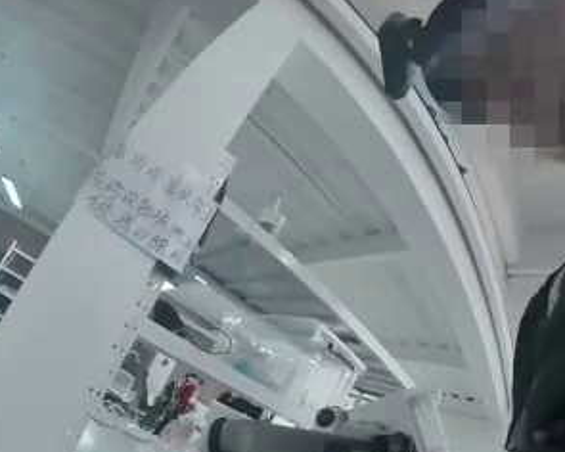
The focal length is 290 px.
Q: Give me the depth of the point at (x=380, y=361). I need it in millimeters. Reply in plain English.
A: The point at (x=380, y=361) lies at roughly 1298 millimeters from the camera.
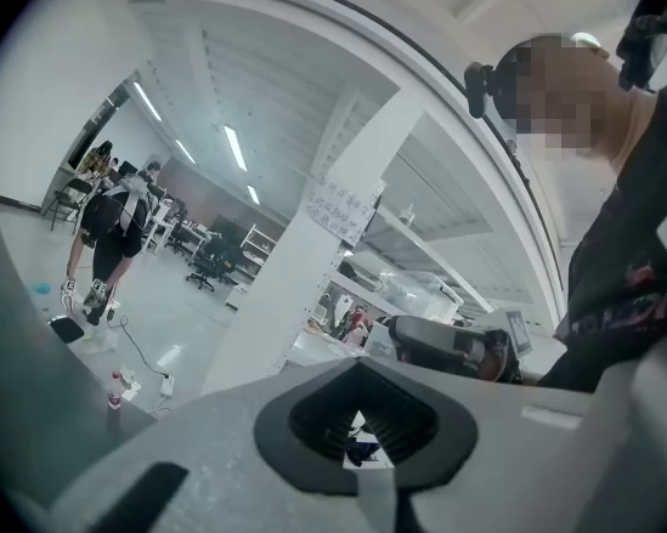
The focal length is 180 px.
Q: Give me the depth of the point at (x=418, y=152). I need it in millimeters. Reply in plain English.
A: The point at (x=418, y=152) lies at roughly 1533 millimeters from the camera.
